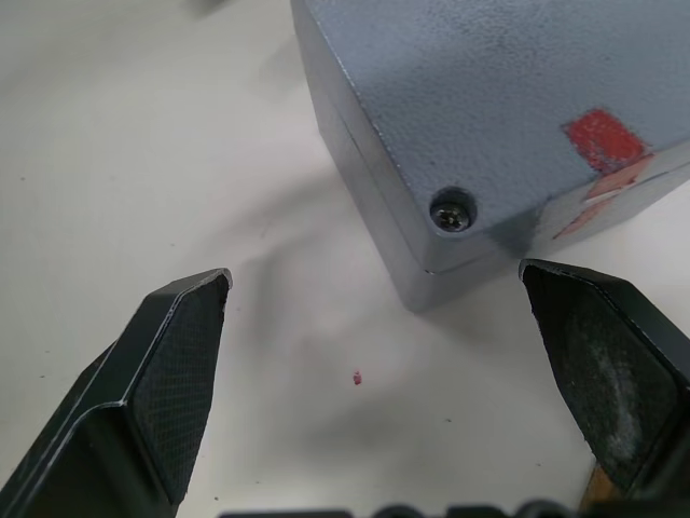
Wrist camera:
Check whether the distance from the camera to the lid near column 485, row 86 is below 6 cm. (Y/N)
N.
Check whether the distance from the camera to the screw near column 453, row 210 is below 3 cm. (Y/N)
N.
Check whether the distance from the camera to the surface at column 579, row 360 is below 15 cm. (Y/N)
Y.
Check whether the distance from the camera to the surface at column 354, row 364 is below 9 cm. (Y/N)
N.
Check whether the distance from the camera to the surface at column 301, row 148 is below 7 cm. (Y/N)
N.
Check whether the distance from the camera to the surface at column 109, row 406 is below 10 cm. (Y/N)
Y.
